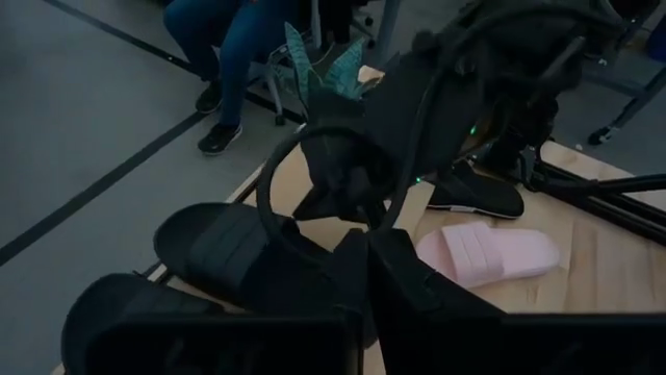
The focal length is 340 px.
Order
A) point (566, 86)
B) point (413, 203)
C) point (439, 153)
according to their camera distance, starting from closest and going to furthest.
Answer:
point (439, 153) → point (566, 86) → point (413, 203)

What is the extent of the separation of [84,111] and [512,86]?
2179 mm

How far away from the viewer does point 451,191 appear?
0.60 meters

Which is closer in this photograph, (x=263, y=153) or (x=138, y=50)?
(x=263, y=153)

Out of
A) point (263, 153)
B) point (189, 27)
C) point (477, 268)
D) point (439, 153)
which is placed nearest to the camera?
point (439, 153)

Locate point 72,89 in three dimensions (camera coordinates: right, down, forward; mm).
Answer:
(-1488, -574, 1883)

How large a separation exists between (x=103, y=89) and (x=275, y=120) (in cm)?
101.1

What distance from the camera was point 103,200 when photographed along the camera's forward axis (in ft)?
4.82

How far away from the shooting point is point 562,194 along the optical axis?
0.68 m

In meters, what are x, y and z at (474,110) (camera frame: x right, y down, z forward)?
(0.073, -0.042, 0.177)

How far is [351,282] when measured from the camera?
7.0 centimetres

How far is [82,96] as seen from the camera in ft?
6.10

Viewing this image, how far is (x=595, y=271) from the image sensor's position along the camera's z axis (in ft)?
1.93

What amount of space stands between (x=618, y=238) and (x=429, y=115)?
0.69 m

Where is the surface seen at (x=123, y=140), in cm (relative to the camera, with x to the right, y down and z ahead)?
(-108.3, -25.8, 170.5)

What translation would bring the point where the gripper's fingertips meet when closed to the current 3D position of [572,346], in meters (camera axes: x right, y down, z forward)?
(0.015, -0.003, -0.074)

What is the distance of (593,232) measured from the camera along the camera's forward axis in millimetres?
644

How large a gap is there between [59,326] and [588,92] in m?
3.48

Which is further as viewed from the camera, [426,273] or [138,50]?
[138,50]

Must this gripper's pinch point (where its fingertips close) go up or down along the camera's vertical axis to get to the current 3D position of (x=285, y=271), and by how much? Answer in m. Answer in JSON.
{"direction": "down", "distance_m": 0.057}

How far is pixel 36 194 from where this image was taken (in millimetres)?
1447

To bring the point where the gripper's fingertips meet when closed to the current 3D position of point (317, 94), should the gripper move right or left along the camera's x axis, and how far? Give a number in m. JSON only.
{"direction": "left", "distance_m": 0.027}

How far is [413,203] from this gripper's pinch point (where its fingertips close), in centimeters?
33.9

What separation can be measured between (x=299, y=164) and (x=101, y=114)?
1.83 m

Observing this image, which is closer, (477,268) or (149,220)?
(477,268)

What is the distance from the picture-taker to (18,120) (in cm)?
168.7

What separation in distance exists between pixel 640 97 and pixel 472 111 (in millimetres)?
2703
